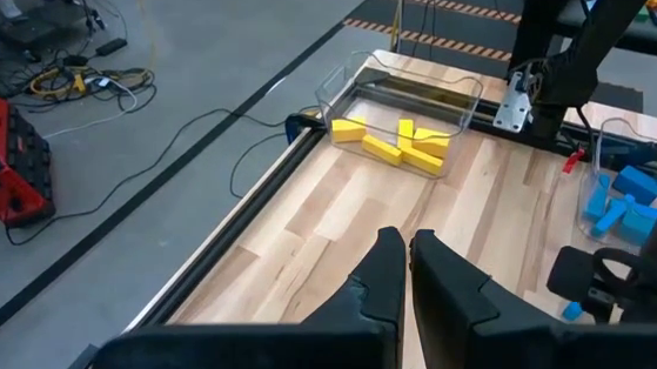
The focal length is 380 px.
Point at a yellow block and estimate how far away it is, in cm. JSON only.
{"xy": [376, 147], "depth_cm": 66.2}
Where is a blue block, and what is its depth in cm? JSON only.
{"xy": [635, 182], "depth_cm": 58.3}
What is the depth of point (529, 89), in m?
0.68
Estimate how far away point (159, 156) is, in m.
1.93
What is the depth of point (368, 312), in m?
0.06
